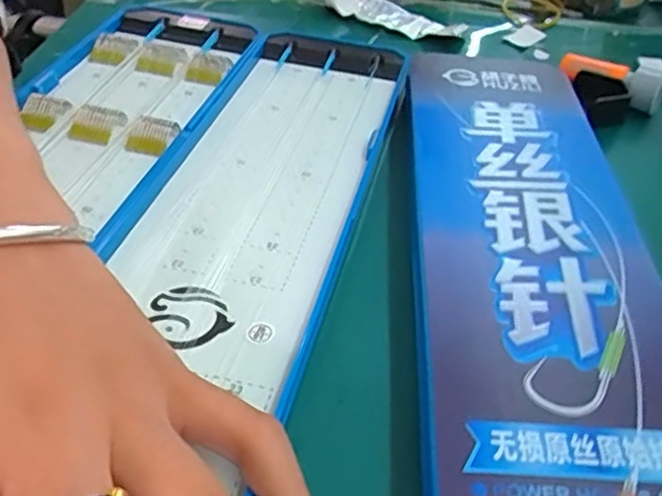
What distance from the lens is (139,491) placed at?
0.15 m

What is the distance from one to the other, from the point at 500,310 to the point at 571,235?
2.19 inches

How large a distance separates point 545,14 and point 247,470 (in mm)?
418

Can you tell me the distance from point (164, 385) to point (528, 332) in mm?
112

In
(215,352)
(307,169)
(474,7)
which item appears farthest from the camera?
(474,7)

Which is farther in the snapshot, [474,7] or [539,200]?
[474,7]

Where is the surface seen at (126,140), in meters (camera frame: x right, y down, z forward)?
(-0.095, -0.050, 0.310)

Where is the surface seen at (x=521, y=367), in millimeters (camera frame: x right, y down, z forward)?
(58, 37, 196)

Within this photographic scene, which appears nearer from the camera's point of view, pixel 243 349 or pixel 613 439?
pixel 613 439

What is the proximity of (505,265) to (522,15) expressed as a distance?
12.26 inches

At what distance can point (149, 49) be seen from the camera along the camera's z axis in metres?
0.38

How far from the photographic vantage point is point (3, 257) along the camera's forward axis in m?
0.18

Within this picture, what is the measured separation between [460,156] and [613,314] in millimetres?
103

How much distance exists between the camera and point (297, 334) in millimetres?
228

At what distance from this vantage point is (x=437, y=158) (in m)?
0.28

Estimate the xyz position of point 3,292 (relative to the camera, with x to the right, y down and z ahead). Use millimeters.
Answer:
(-86, 12, 176)

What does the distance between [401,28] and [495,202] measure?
0.22 metres

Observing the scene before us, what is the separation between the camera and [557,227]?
0.25 meters

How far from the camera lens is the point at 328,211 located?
27.8 cm

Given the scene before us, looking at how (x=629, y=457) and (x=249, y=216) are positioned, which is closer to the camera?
(x=629, y=457)

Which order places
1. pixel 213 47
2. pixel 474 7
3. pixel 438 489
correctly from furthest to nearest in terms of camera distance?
1. pixel 474 7
2. pixel 213 47
3. pixel 438 489

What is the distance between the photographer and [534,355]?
19.9cm

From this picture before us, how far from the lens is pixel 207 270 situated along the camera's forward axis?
0.25m
